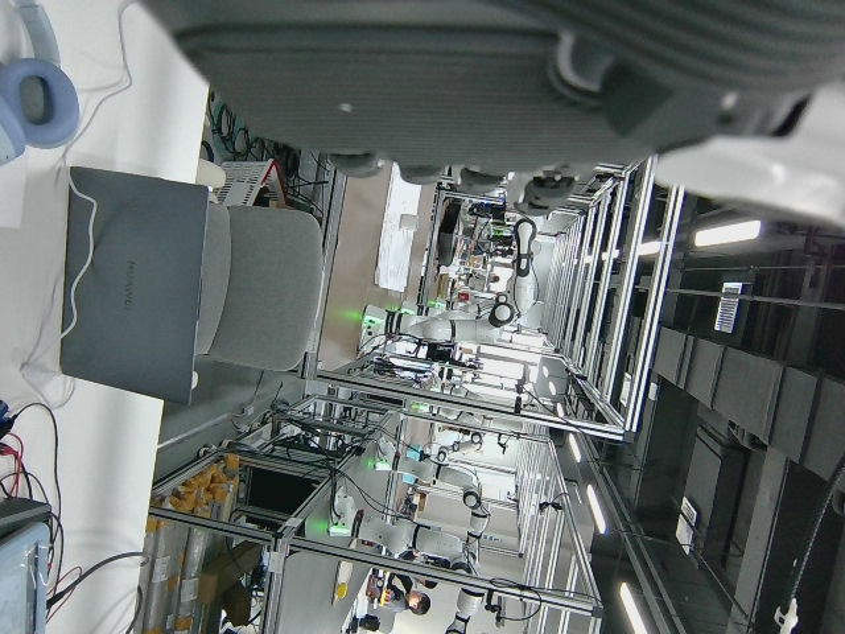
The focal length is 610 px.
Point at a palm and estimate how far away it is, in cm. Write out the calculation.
Pixel: (502, 68)
Opposite edges: (211, 86), (821, 86)
Apparent span = 821 - 211 = 610 px
Real span ≈ 9.1 cm
Depth = focal length × real span / apparent span = 610 × 9.1 / 610 = 9.1 cm
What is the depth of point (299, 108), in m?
0.105
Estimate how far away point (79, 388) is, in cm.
93.2
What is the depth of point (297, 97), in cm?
10.2
